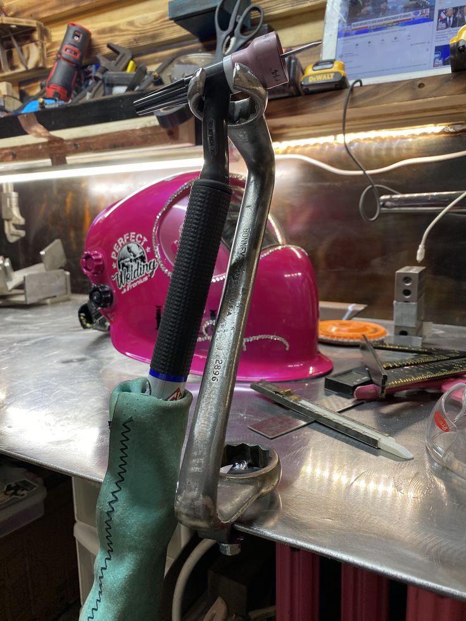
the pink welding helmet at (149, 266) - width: 25 cm
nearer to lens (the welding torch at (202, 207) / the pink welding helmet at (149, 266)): the welding torch
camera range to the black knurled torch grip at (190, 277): 36 cm
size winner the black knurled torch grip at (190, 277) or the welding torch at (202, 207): the welding torch
